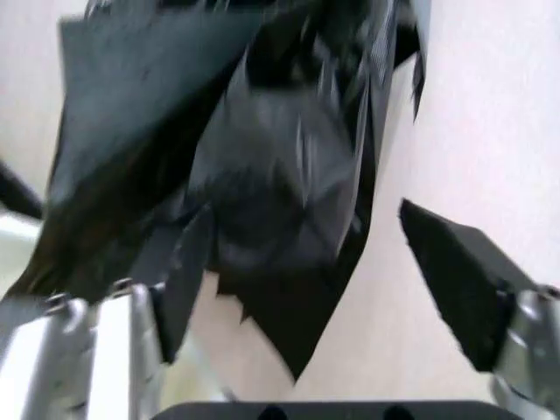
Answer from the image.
(1) Estimate depth: the point at (39, 39). Answer in inches. A rough figure will do. Digits only.
Solution: 18
(2) What's the range from the camera to the point at (346, 326)? Answer in inches. A rough figure will do. Digits only.
Solution: 15
(3) Estimate the true distance between the point at (443, 152) and the point at (441, 52). Answer in inches. A rough figure will do. Digits only.
Solution: 3
(4) How far are the point at (272, 374) and the point at (526, 71) from each other? Answer in inches. A rough figure will do. Digits only.
Solution: 16
(5) What's the depth to the point at (272, 374)? Answer in inches. A rough figure will do. Digits only.
Solution: 16
(6) The point at (526, 71) — depth? Answer in inches. A rough figure will do. Digits only.
Solution: 11
(7) Please report the distance between the lens and the point at (441, 52). Answer in inches. A rough figure will do. Digits only.
Solution: 12
